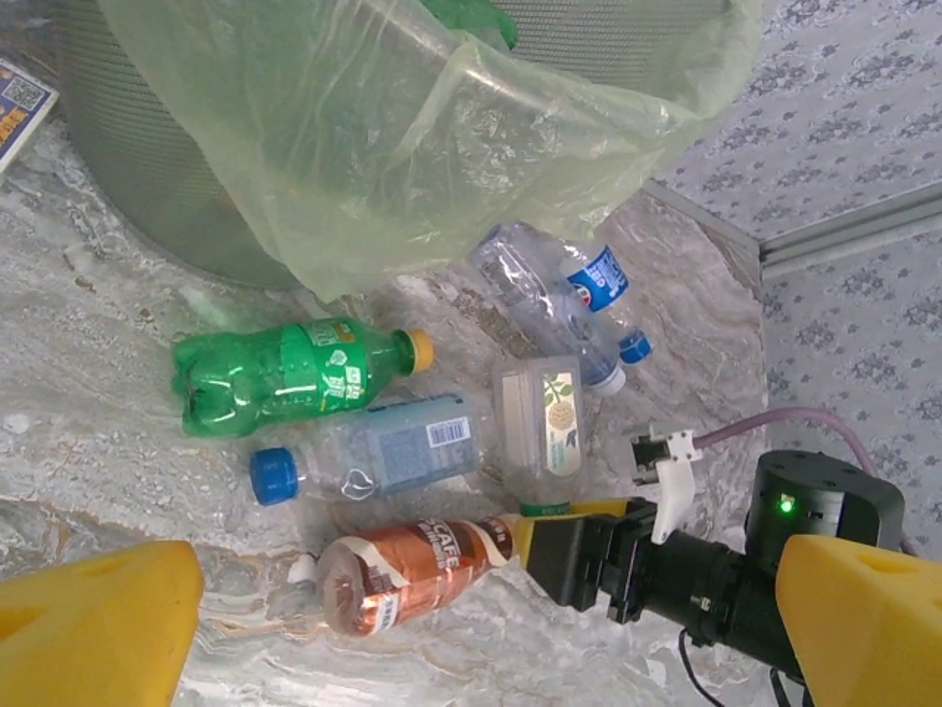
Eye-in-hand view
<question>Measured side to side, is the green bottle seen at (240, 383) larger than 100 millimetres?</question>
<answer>No.</answer>
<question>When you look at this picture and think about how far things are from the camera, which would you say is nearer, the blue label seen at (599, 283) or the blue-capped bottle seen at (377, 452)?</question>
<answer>The blue-capped bottle.</answer>
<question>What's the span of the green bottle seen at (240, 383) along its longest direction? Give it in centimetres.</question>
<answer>About 16 centimetres.</answer>
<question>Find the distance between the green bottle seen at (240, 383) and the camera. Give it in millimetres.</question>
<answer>About 315 millimetres.</answer>
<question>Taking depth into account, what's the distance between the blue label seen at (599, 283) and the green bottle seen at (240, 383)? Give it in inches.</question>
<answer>About 12 inches.</answer>
